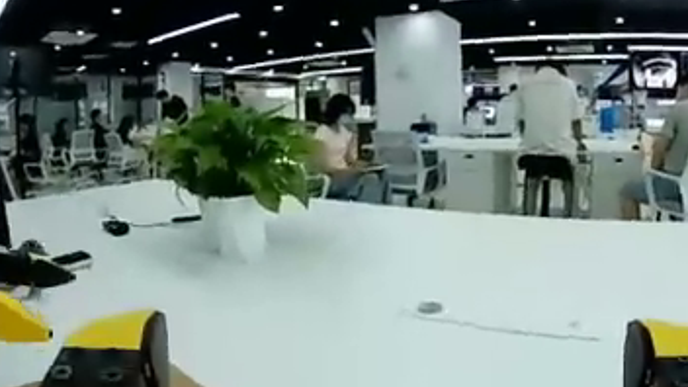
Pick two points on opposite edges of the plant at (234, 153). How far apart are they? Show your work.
Actual span ≈ 18.0 cm
Endpoints: (226, 196), (244, 108)
Span in the image = √((244 − 226)² + (196 − 108)²) = 90 px
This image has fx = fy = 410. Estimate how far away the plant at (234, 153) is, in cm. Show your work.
Depth = focal length × actual span ÷ span in the image = 410 × 18.0 ÷ 90 = 82.0 cm
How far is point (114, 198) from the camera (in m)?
1.325
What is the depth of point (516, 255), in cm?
77.6
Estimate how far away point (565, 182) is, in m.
2.612
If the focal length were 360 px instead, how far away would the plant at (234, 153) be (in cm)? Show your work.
Depth = focal length × actual span ÷ span in the image = 360 × 18.0 ÷ 90 = 72.0 cm
